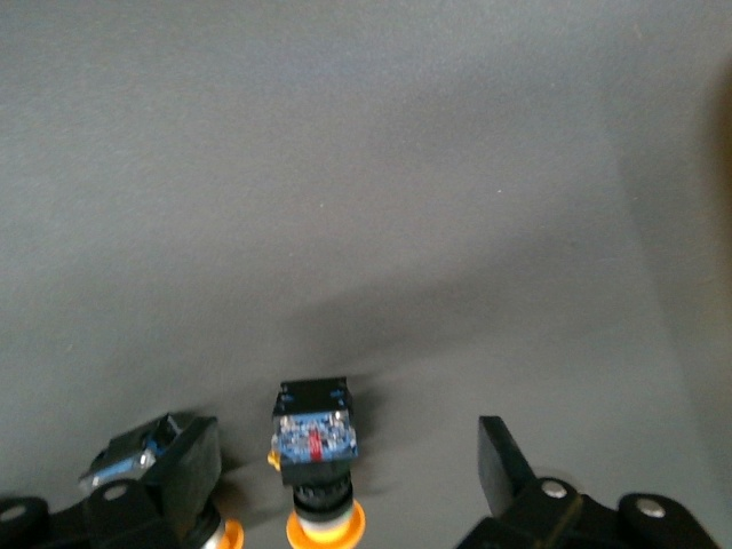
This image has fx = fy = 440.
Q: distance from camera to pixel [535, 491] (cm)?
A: 10.4 cm
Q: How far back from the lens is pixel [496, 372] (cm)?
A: 22.4 cm
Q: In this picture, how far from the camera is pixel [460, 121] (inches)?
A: 7.2 in
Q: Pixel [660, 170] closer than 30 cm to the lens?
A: yep
